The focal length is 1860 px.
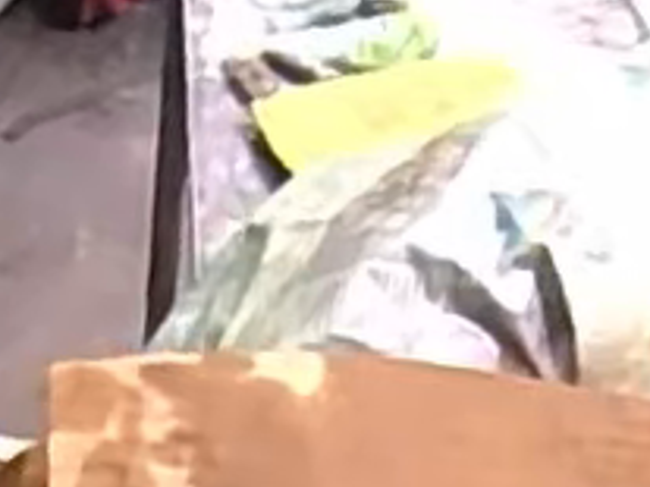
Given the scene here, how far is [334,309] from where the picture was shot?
0.60 metres

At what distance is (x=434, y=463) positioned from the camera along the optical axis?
54.8 cm

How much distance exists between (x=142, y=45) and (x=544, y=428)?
4.509ft

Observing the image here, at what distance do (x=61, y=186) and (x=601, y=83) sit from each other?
1.20 meters

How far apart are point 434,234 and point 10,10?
1387 mm

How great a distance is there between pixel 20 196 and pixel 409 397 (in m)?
1.29

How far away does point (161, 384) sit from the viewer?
0.55 meters

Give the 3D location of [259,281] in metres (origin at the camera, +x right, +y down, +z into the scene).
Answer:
(-0.023, 0.013, 0.652)

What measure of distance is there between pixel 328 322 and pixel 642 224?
0.360ft

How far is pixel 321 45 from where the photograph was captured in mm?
957

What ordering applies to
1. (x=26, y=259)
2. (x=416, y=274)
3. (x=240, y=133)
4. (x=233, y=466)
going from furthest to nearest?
(x=26, y=259), (x=240, y=133), (x=416, y=274), (x=233, y=466)

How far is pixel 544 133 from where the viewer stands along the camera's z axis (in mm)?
642

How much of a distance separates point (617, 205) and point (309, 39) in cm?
36.9

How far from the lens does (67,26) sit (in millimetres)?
1927

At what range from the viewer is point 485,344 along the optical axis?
0.60 metres

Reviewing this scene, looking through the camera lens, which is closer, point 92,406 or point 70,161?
point 92,406

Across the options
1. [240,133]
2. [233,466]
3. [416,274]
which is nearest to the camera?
[233,466]

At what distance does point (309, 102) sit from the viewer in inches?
36.83

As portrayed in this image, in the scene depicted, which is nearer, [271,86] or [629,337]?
[629,337]

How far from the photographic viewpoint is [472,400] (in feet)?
1.87

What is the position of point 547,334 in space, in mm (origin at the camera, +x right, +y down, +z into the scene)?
(71, 29, 605)

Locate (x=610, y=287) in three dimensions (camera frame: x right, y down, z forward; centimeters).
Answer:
(9.2, 1.4, 60.9)

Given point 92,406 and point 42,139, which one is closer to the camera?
point 92,406
